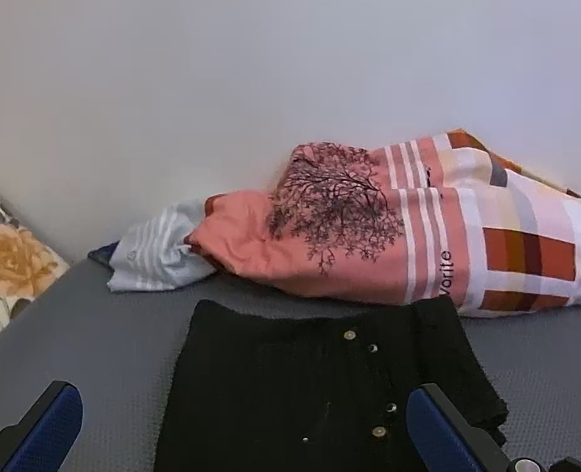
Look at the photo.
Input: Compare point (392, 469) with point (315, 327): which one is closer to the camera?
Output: Point (392, 469), I think.
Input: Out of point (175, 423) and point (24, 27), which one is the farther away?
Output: point (24, 27)
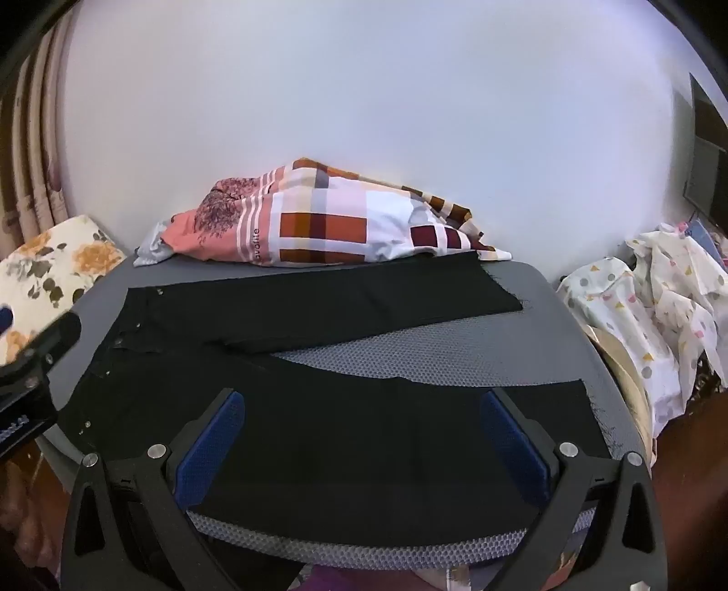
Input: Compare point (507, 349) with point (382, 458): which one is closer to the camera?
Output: Point (382, 458), I think.
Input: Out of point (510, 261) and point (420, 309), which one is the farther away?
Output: point (510, 261)
